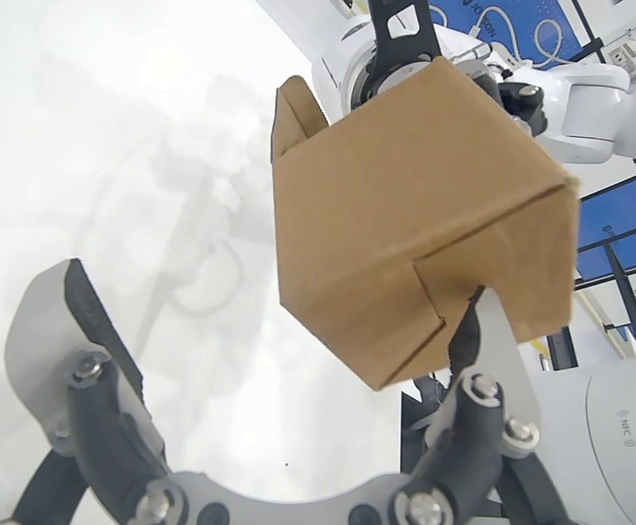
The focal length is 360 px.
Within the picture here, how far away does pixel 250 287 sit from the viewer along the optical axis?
1.088ft

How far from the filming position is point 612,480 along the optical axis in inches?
14.87

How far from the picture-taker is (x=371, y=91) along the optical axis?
24.1 cm

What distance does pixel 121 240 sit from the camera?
0.834 ft

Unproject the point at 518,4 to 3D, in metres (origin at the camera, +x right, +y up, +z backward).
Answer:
(1.308, 1.680, -2.331)

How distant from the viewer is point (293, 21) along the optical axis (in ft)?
6.37

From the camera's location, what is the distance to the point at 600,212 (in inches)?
127.50

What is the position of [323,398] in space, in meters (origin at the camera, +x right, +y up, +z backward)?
(0.006, -0.135, -0.352)

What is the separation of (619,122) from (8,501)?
0.63 metres

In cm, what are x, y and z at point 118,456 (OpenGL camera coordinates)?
(-3.7, -3.6, -6.2)

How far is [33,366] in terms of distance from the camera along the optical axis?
71mm

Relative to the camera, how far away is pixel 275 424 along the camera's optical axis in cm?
29.9

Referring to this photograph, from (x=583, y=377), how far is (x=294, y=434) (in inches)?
15.61

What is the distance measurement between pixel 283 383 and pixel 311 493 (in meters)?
0.10

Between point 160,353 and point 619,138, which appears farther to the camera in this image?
point 619,138

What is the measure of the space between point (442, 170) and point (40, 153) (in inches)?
10.53

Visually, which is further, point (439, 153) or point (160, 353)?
point (160, 353)

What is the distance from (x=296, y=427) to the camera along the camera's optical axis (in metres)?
0.32

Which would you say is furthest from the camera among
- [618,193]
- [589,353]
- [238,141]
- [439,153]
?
[589,353]

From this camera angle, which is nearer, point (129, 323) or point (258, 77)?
point (129, 323)

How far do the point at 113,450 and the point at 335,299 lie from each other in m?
0.07

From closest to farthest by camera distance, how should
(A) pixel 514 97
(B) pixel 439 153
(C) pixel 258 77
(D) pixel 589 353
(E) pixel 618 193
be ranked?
(B) pixel 439 153 < (A) pixel 514 97 < (C) pixel 258 77 < (E) pixel 618 193 < (D) pixel 589 353

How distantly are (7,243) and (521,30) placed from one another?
10.333 ft
